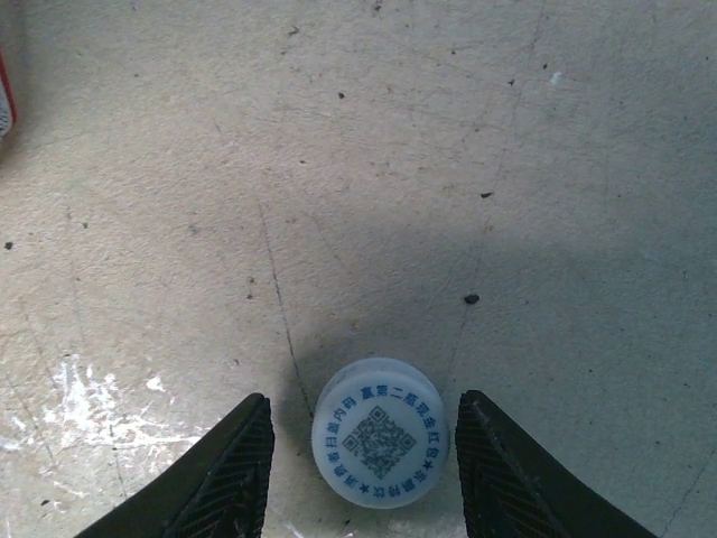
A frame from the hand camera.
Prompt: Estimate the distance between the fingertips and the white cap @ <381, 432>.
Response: Around 0.005m, I'd say.

